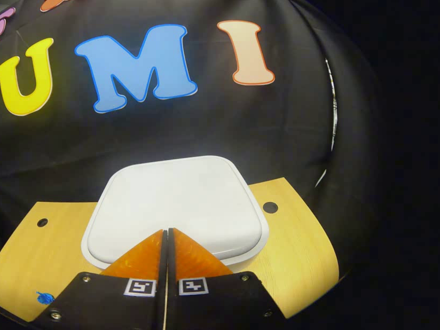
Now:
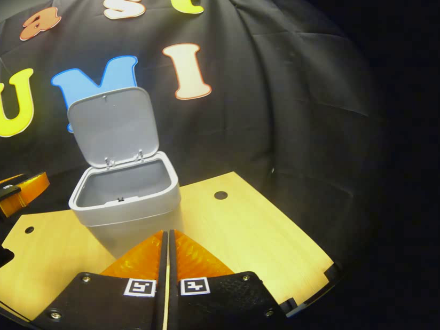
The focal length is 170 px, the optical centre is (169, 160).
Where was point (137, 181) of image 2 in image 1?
hidden
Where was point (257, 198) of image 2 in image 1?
[305, 215]
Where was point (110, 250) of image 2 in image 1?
hidden
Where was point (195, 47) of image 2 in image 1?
[255, 27]
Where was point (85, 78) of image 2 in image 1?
[118, 47]
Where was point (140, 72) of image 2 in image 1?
[189, 46]
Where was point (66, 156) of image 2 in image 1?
[90, 140]
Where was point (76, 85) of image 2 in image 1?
[107, 54]
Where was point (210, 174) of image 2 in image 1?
[258, 178]
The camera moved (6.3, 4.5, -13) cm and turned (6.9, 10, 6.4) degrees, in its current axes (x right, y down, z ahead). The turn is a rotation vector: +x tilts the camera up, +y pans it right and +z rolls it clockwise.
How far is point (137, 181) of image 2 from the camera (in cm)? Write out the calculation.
Match in image 1: hidden, so can't triangulate
Depth ≈ 45.4 cm
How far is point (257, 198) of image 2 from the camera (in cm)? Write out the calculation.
Match in image 1: (305, 215)
Lens distortion: too large to triangulate
Depth ≈ 58.5 cm
